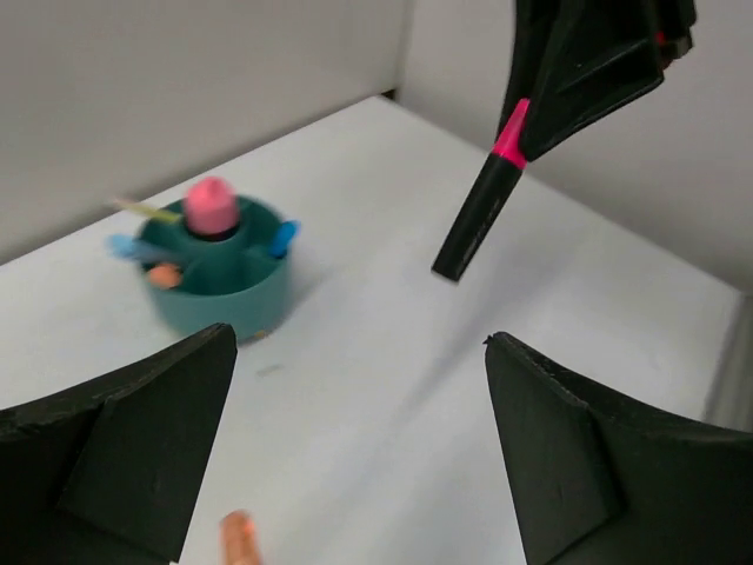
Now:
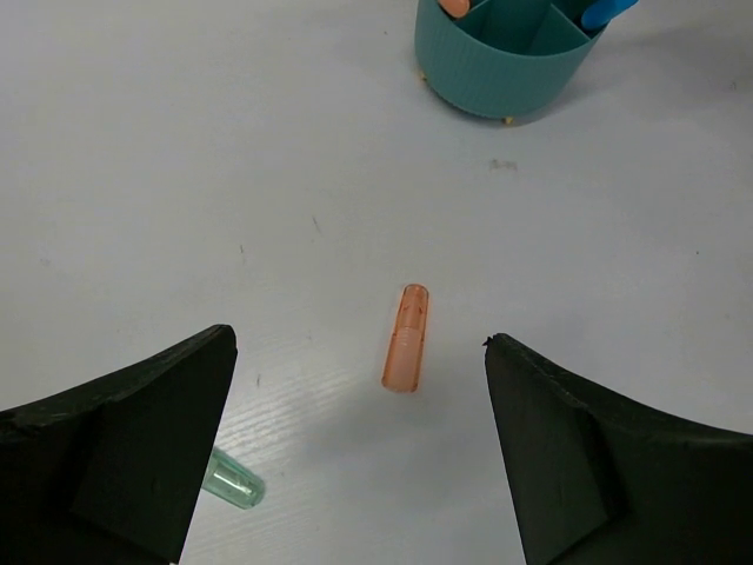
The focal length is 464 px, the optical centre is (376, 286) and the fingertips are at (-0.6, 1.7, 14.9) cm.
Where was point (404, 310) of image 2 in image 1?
[229, 543]
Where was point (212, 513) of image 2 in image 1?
out of view
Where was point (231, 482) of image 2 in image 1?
out of view
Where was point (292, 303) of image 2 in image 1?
out of view
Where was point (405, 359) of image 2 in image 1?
out of view
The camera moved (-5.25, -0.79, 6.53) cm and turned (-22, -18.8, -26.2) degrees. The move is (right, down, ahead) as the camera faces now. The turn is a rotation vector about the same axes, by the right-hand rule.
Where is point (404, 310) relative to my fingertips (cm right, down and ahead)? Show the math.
Same point in image 1: (229, 543)
Lens distortion: small
Corrected for the turn = (229, 543) rotated by (22, 18.8, 26.2) degrees = (344, 295)
Disparity in x = 344 - 404 = -60 px
Pixels from centre = 344 - 376 = -32 px
Depth = (focal length × move right - pixels from centre × move ahead) / disparity = (464 × (-5.25) - (-32) × 6.53) / (-60) = (-2436 - (-208.96)) / (-60) = -2227.04 / (-60) = 37.1 cm
Right of the camera = (x - centre x) × depth / focal length = (404 - 376) × 37.1 / 464 = 2.2 cm
Down from the camera = (y - centre y) × depth / focal length = (310 - 286) × 37.1 / 464 = 1.9 cm
Offset = (right, down, depth) - fingertips = (2.2, 1.9, 37.1) - (-0.6, 1.7, 14.9) = (2.8, 0.2, 22.2) cm
Is that point where the fingertips would close? no
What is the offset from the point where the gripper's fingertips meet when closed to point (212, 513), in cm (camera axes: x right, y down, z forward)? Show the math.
Same point in image 1: out of view, so can't triangulate
Depth ≈ 32.3 cm
Right of the camera ≈ -11.6 cm
Down from the camera ≈ 16.0 cm
Offset = (right, down, depth) - fingertips = (-11.6, 16.0, 32.3) - (-0.6, 1.7, 14.9) = (-11.0, 14.3, 17.4) cm
Is that point where the fingertips would close? no
